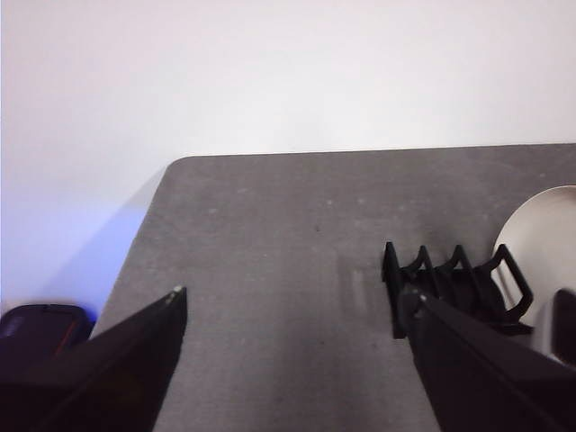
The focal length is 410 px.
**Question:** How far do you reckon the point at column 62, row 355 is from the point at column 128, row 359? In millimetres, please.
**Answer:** 13 mm

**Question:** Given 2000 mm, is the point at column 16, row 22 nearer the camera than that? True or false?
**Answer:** True

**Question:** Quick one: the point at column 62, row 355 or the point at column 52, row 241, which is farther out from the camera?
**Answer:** The point at column 52, row 241

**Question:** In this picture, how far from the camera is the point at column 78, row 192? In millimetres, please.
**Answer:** 1029 mm

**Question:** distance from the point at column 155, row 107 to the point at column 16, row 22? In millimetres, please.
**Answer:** 289 mm

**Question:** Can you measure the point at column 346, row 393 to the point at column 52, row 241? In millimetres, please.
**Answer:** 956 mm

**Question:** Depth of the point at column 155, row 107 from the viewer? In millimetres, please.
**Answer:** 902 mm

